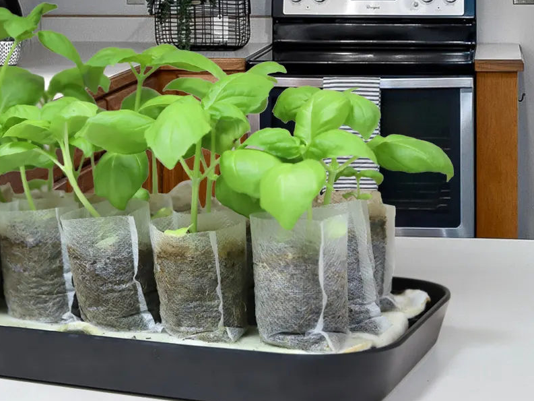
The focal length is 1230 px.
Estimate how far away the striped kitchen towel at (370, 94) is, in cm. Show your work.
Edge pixels: (351, 76), (350, 191)
Actual span ≈ 34.8 cm
Span in pixels = sqrt((351 - 350)^2 + (191 - 76)^2) = 115 px
Depth = focal length * actual span / span in pixels = 1230 * 34.8 / 115 = 372.2 cm
